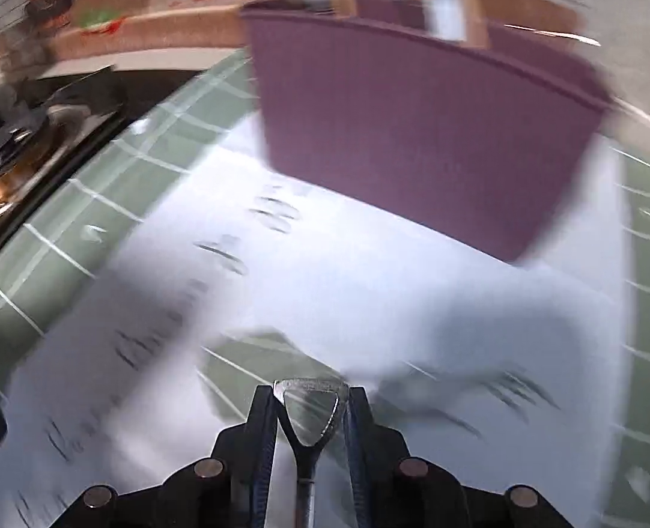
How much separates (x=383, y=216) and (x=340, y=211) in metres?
0.025

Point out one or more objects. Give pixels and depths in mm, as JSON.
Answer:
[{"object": "purple utensil holder", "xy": [420, 134], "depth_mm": 163}, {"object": "small metal shovel-shaped spoon", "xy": [304, 495], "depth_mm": 125}]

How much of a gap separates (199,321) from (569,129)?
191mm

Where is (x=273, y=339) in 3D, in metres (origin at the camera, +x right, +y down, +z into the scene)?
(-0.024, 0.035, 0.168)

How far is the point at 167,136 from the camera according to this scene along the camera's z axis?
25.5cm

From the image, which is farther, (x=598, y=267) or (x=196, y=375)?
(x=598, y=267)

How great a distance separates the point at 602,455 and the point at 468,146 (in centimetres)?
16.3

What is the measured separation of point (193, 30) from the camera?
0.380 m

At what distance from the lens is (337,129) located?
18.5cm

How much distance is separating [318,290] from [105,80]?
27.4 centimetres

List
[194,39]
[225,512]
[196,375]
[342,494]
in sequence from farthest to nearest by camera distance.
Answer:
[194,39], [196,375], [342,494], [225,512]

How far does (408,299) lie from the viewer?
0.179 meters

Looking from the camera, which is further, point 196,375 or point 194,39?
point 194,39

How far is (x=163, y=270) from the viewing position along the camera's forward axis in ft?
0.630

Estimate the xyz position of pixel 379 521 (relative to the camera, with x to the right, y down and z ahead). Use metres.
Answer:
(0.012, 0.053, 0.063)

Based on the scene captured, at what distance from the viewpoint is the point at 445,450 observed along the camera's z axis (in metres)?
0.135

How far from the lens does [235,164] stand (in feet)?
0.787

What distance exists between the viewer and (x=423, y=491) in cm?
6.7
